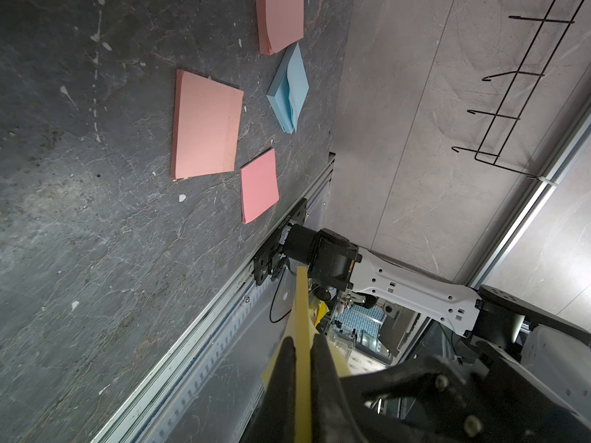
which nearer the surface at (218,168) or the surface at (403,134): the surface at (218,168)
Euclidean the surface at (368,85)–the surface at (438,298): 46 centimetres
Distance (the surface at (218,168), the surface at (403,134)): 51 centimetres
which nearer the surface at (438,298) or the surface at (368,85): the surface at (438,298)
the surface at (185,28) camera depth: 17 centimetres
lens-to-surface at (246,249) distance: 37 centimetres
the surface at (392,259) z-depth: 78 centimetres
